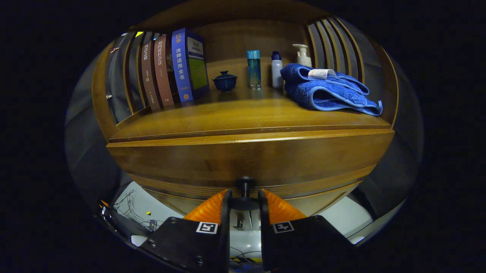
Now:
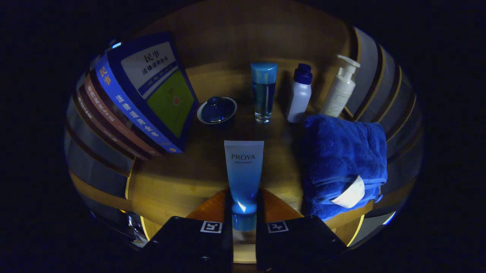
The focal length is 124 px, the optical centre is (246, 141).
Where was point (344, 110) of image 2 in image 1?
hidden
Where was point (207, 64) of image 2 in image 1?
[219, 62]
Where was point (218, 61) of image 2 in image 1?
[226, 60]
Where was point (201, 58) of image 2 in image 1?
[216, 59]
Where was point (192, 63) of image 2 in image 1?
[210, 61]
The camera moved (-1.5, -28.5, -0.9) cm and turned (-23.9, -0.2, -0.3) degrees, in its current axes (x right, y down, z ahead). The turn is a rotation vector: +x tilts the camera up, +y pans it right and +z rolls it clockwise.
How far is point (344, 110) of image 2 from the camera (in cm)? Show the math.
In image 1: hidden, so can't triangulate
Depth by eye ≈ 24.0 cm
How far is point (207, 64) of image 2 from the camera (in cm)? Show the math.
In image 1: (219, 62)
Lens distortion: too large to triangulate
Depth by eye ≈ 21.9 cm
